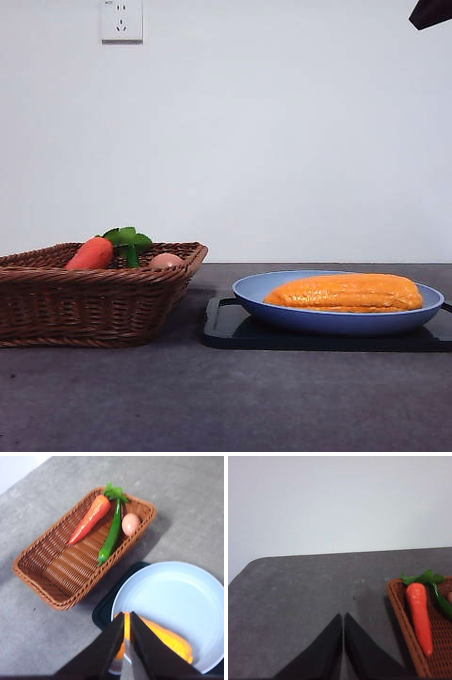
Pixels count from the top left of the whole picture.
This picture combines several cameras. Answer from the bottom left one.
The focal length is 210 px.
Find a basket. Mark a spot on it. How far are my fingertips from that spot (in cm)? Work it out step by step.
Where the fingertips would meet: at (127, 617), depth ≈ 12.3 cm
Basket: at (62, 568), depth ≈ 48.6 cm
Ahead = object depth - fingertip depth = 48.6 - 12.3 = 36.3 cm
Right of the fingertips ≈ -14.8 cm
Down from the fingertips ≈ -2.7 cm
Total distance = √(ahead² + right² + down²) = √(36.3² + (-14.8)² + (-2.7)²) = 39.3 cm
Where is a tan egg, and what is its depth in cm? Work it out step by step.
Pixel: (131, 524)
Opposite edges: (123, 532), (136, 514)
Span in the image = √((136 - 123)² + (532 - 514)²) = 22 px
Actual span ≈ 5.0 cm
Distance from the camera = focal length × actual span / span in the image = 210 × 5.0 / 22 = 47.7 cm
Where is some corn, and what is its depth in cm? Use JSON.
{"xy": [169, 640], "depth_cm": 31.2}
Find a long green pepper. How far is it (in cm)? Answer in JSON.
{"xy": [111, 535], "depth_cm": 46.6}
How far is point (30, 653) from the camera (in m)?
0.396
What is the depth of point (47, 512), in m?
0.635
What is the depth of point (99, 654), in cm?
7.6
